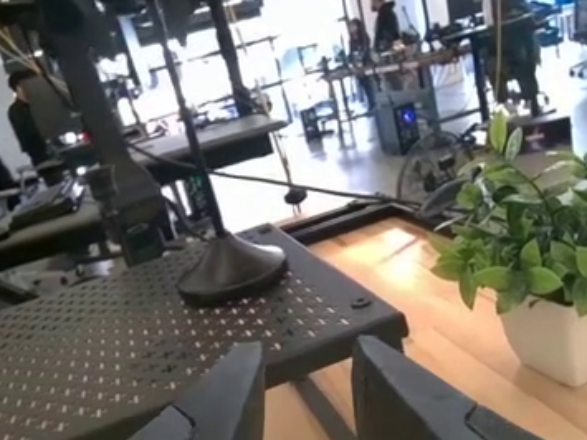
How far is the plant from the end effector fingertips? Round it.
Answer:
roughly 28 cm
